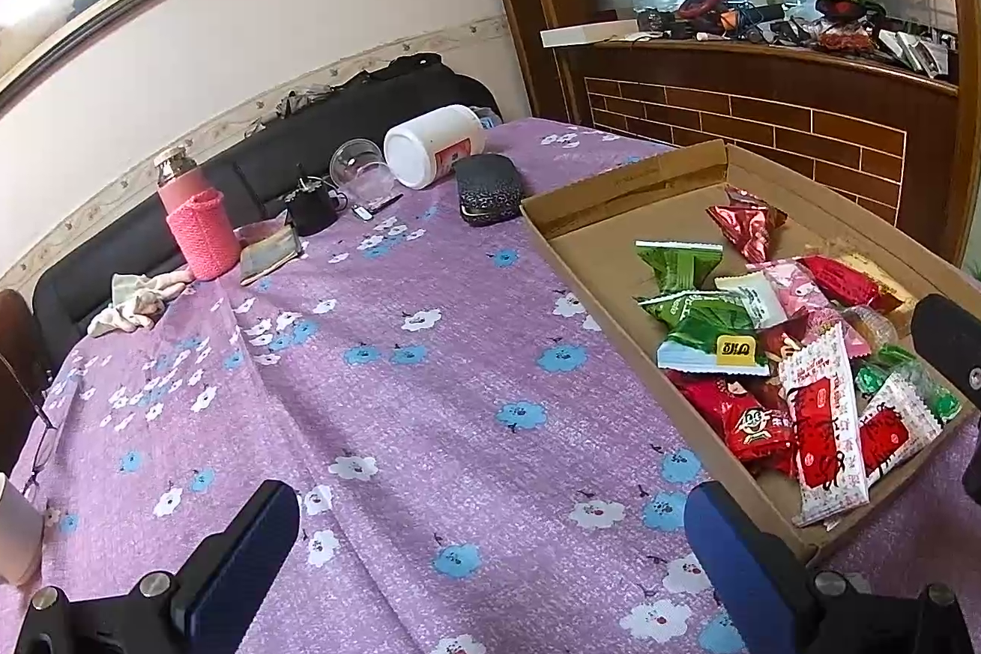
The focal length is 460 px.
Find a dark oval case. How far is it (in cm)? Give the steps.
Position in the image: (489, 190)
Edge pixels: (457, 193), (525, 184)
Size in the image = sqrt((525 - 457)**2 + (193 - 184)**2) = 69 px
True size ~ 6.4 cm
Distance from the camera = focal length * true size / size in the image = 460 * 6.4 / 69 = 42.7 cm
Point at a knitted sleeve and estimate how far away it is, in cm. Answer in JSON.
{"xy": [196, 220], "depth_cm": 49.0}
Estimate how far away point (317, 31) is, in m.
1.317
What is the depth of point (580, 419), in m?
0.222
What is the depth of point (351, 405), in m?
0.268
